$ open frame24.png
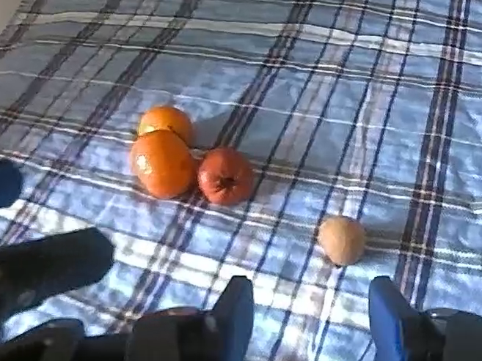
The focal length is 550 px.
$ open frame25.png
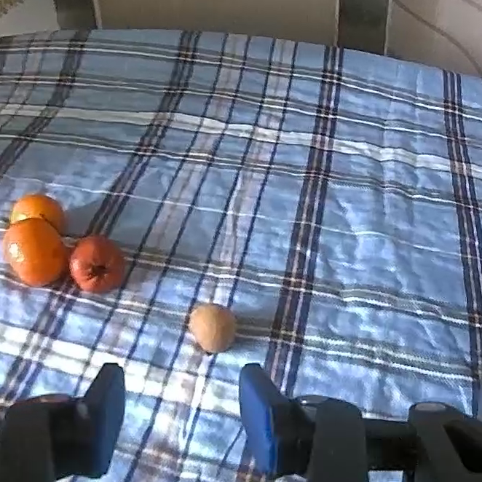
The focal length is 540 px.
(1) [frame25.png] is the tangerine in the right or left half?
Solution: Left
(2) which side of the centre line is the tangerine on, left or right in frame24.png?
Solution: Left
